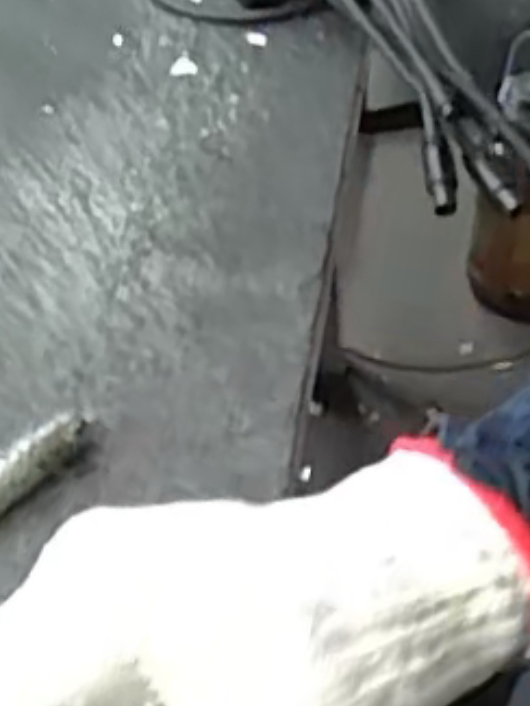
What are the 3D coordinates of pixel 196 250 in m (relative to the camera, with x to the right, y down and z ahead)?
(-0.026, -0.039, 0.482)

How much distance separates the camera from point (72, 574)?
0.29 meters

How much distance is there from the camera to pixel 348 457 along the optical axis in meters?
1.24

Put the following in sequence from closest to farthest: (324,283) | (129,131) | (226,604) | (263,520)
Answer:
(226,604)
(263,520)
(324,283)
(129,131)

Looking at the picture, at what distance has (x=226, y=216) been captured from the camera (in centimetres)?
49.4

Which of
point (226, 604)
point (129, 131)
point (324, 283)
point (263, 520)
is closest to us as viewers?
point (226, 604)

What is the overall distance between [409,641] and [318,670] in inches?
0.86

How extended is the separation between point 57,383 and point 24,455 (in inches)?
1.67

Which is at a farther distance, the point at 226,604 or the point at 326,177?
the point at 326,177

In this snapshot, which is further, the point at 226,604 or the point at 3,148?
the point at 3,148

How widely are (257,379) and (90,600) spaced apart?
0.541ft

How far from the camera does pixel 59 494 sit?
0.42 metres

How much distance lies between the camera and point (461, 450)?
0.998 ft

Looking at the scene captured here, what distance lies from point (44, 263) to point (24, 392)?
0.06 metres

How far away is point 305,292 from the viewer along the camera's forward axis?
0.47 meters

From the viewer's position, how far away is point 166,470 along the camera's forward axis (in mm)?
427

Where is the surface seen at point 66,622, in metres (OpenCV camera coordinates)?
(-0.045, 0.060, 0.284)

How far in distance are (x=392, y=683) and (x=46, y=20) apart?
0.39 metres

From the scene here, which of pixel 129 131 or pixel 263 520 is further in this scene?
pixel 129 131

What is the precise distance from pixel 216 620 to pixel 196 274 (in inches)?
8.40

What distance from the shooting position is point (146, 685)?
27.5 centimetres

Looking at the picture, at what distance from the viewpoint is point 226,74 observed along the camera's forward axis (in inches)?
21.17

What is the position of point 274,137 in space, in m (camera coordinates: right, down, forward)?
(0.004, -0.090, 0.523)
